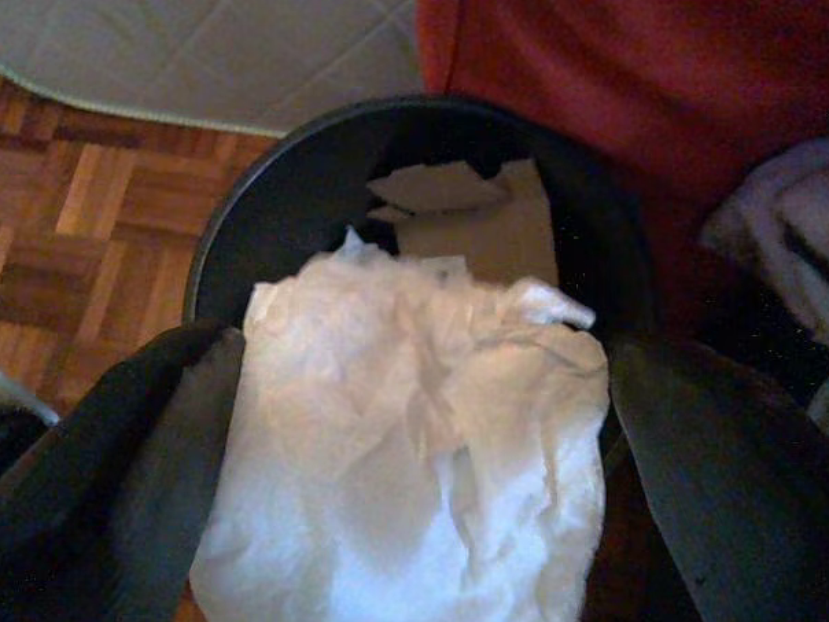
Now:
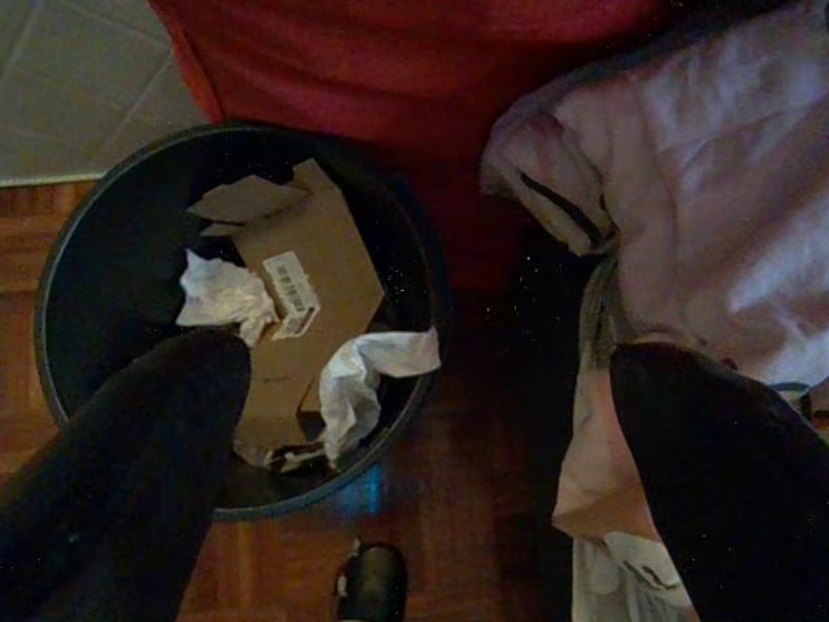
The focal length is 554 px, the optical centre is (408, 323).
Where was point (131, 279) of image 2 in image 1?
[289, 243]
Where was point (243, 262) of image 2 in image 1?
[398, 255]
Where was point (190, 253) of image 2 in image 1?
[350, 231]
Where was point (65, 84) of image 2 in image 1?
[270, 30]
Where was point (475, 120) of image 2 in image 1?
[748, 156]
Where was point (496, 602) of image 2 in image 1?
out of view
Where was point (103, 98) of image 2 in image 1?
[301, 52]
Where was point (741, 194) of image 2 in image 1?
out of view
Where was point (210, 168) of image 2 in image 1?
[410, 144]
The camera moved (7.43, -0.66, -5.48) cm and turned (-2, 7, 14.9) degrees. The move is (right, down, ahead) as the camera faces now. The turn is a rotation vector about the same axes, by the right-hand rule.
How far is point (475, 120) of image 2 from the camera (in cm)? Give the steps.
Same point in image 1: (748, 156)
Lens distortion: small
Corrected for the turn = (748, 156) rotated by (2, -7, -14.9) degrees = (613, 75)
Parallax in x = 613 - 475 = 138 px
Pixels from centre = 613 - 408 = 205 px
Depth = (focal length · move right - pixels from centre · move ahead) / parallax = (554 · 7.43 - 205 · (-5.48)) / 138 = (4116.22 - (-1123.4)) / 138 = 5239.62 / 138 = 38.0 cm
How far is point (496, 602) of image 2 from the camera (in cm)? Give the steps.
Same point in image 1: out of view, so can't triangulate
Estimated depth ≈ 59.7 cm
